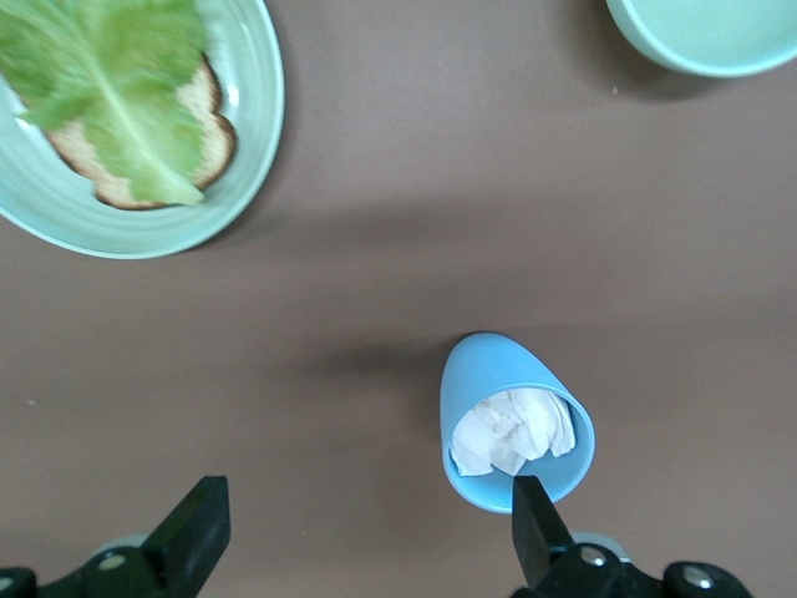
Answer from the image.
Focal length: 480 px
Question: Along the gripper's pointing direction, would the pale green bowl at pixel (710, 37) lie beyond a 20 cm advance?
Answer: no

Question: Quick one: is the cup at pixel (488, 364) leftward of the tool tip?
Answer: no

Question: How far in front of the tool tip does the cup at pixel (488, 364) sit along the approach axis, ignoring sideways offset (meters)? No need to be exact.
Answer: 0.12 m

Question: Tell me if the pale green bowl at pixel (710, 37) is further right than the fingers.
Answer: yes

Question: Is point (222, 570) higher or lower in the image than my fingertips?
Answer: lower

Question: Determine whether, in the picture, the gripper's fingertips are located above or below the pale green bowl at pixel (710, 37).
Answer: below

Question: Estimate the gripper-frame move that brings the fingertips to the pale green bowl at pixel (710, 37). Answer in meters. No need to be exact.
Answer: right 0.18 m, up 0.20 m, forward 0.12 m

